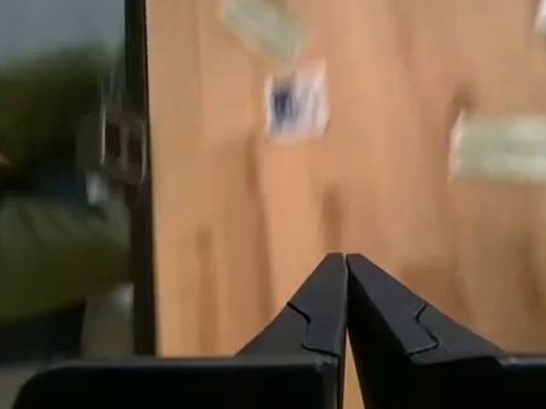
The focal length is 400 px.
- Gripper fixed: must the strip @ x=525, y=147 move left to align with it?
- Yes
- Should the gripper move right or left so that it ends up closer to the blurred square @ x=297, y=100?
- Left
